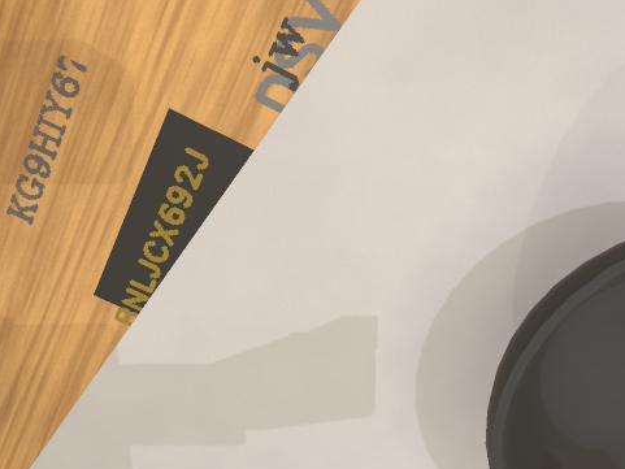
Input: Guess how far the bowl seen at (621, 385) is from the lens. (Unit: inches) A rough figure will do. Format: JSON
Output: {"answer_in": 7}
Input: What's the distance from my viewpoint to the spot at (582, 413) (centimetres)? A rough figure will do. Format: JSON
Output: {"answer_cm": 18}
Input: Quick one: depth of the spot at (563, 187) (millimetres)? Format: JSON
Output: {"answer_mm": 167}
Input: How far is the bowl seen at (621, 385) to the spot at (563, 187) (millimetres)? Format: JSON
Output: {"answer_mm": 72}
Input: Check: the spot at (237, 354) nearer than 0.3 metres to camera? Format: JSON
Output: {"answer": true}
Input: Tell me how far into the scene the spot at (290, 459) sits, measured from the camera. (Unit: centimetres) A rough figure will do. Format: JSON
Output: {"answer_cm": 19}
